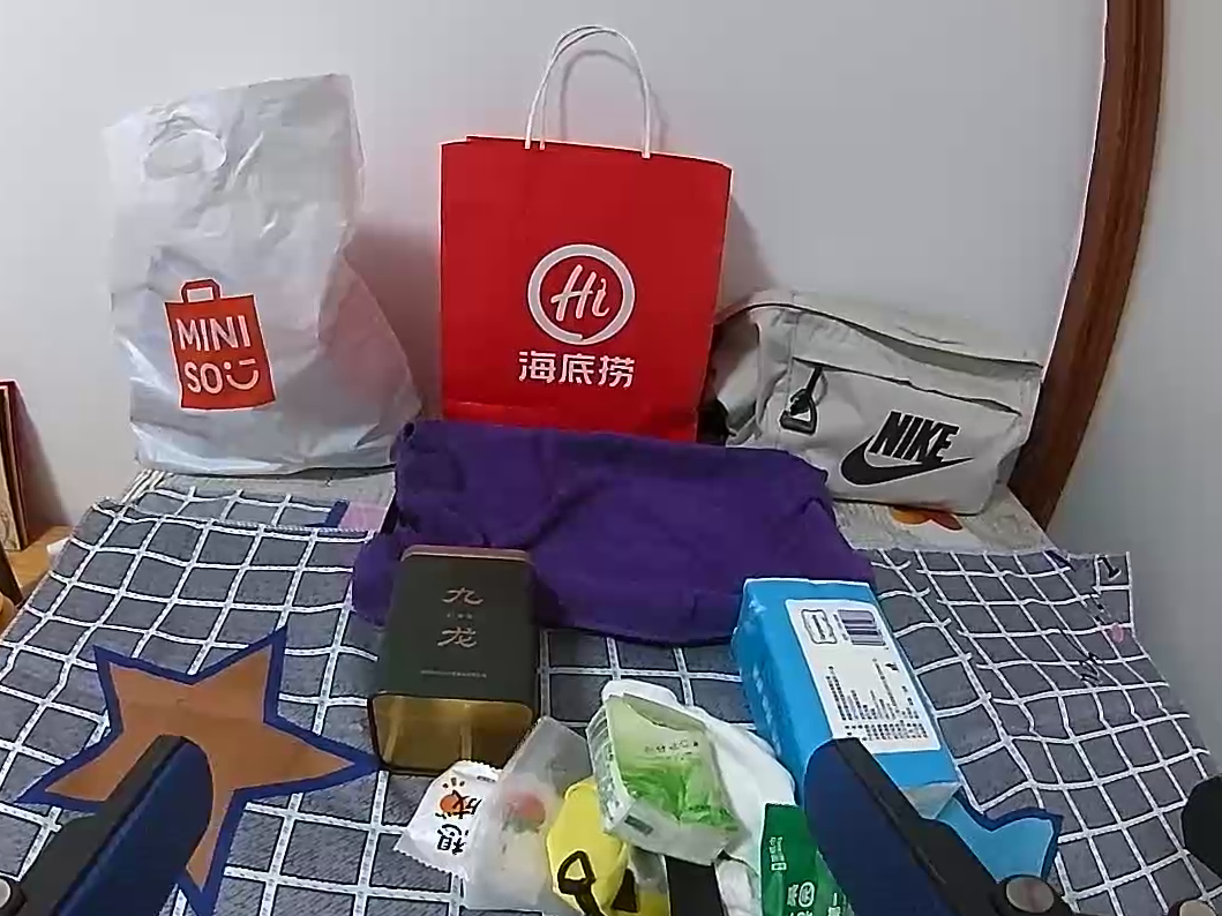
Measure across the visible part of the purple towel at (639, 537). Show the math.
True span: about 34.8 cm
Edges: (389, 519), (858, 554)
Span in the image = sqrt((858 - 389)^2 + (554 - 519)^2) = 470 px
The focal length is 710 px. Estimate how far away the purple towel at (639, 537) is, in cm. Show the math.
Depth = focal length * true span / span in the image = 710 * 34.8 / 470 = 52.6 cm
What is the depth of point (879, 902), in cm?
7.9
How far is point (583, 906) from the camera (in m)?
0.26
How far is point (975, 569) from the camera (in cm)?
53.7
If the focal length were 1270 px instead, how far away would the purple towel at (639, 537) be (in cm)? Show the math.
Depth = focal length * true span / span in the image = 1270 * 34.8 / 470 = 94.0 cm
